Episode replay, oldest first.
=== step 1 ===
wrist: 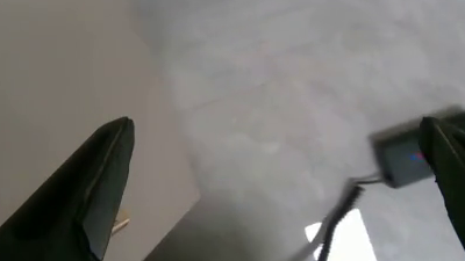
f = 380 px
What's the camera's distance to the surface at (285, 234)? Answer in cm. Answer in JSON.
{"answer_cm": 77.2}
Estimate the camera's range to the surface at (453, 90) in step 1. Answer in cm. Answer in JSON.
{"answer_cm": 75.9}
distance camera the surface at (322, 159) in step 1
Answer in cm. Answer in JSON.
{"answer_cm": 76.3}
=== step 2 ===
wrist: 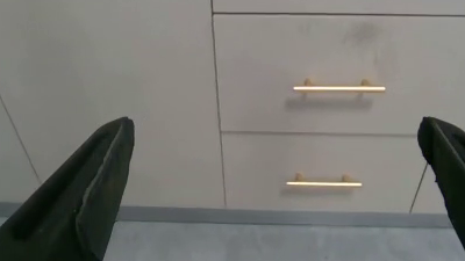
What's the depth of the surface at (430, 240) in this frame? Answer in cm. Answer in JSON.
{"answer_cm": 83.5}
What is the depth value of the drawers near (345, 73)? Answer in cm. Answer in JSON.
{"answer_cm": 60.6}
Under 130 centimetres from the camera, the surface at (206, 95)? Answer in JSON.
{"answer": true}
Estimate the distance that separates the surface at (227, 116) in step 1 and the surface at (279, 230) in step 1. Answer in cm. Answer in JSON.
{"answer_cm": 25.5}
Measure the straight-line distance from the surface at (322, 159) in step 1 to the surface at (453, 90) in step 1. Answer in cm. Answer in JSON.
{"answer_cm": 30.5}
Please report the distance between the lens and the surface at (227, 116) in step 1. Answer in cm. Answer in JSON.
{"answer_cm": 76.2}
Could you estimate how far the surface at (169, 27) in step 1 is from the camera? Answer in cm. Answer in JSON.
{"answer_cm": 77.0}
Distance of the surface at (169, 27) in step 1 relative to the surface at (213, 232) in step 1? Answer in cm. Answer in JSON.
{"answer_cm": 42.2}
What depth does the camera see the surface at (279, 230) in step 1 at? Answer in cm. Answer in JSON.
{"answer_cm": 77.0}
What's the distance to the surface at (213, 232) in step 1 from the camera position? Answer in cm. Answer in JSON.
{"answer_cm": 77.1}
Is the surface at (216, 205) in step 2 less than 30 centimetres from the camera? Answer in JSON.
{"answer": false}
